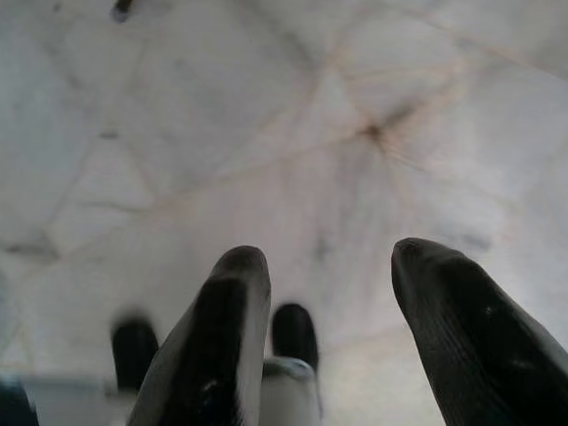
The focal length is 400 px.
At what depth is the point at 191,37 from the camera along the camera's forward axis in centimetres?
79.5

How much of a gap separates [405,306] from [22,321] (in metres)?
0.785

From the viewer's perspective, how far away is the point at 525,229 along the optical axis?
62.3 cm

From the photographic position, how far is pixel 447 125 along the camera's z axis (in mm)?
657

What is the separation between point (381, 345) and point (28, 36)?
37.79 inches

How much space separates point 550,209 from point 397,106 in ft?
0.975

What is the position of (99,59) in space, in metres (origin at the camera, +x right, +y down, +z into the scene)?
(-0.385, -0.321, 0.830)

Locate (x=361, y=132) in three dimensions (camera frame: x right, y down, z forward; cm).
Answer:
(13.1, -13.7, 67.1)

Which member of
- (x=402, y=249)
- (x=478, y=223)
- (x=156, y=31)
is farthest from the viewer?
(x=156, y=31)

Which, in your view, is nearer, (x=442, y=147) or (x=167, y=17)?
(x=442, y=147)

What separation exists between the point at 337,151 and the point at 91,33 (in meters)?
0.601

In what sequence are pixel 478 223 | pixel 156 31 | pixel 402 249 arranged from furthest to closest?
1. pixel 156 31
2. pixel 478 223
3. pixel 402 249

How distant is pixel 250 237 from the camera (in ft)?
2.191

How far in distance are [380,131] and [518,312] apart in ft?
2.061

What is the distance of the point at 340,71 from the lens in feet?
2.262

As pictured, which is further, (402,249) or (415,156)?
(415,156)

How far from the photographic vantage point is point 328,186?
2.182 feet

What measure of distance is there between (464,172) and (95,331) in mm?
678

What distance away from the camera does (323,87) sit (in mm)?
690

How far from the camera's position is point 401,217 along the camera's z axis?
2.120 feet

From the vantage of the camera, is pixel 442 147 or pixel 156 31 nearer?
pixel 442 147

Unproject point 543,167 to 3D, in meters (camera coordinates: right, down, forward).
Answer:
(0.422, -0.074, 0.633)

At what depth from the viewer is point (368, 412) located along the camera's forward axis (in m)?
0.622
